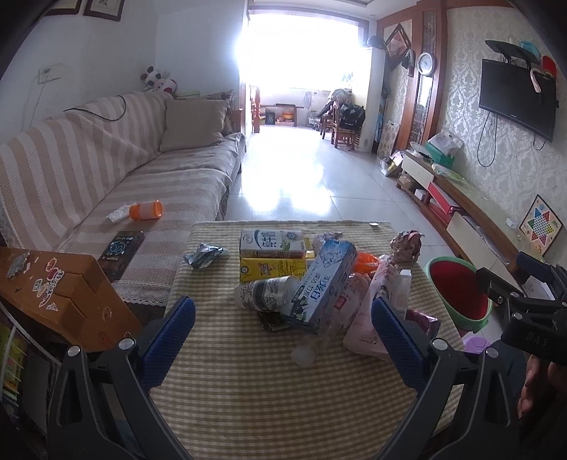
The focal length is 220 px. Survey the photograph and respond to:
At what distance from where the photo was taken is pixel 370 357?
0.28 m

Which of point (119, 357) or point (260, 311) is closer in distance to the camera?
point (119, 357)

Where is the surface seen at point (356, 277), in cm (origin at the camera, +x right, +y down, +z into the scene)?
(11.7, 6.3, 33.4)

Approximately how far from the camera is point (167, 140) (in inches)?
48.98

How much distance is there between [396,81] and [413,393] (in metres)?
3.30

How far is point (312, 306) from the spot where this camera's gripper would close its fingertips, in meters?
0.14

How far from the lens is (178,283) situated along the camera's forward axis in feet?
1.21

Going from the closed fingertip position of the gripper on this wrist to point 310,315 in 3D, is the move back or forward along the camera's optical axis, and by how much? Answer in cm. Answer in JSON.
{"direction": "forward", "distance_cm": 12.2}

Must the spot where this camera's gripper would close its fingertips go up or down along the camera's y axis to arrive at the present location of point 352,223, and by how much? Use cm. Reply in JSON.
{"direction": "up", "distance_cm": 7.5}

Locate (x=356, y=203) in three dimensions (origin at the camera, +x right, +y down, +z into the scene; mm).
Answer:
(559, -270, 1607)

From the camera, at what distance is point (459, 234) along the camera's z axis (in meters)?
1.12

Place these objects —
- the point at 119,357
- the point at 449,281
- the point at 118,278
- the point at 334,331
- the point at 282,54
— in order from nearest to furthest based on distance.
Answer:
the point at 119,357
the point at 334,331
the point at 118,278
the point at 449,281
the point at 282,54

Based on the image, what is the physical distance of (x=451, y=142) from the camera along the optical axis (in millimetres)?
1413

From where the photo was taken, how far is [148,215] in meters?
0.60

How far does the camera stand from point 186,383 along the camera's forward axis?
230mm

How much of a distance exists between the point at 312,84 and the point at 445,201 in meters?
3.78

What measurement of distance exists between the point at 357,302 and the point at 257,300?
15.0cm

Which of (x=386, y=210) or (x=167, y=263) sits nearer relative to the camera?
(x=167, y=263)

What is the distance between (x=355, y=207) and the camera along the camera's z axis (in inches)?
61.54

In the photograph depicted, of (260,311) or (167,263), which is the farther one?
(167,263)

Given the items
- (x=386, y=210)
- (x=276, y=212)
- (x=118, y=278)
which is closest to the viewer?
(x=118, y=278)

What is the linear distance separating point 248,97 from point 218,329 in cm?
284.8

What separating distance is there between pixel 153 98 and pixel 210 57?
70.8 cm

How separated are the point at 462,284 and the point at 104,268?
1.01 m

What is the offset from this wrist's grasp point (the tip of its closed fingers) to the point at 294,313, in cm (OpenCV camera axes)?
(1.3, 6.0, 13.4)

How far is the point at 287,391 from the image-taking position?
0.24 meters

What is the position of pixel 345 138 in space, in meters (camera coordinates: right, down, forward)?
(0.919, -1.505, 2.930)
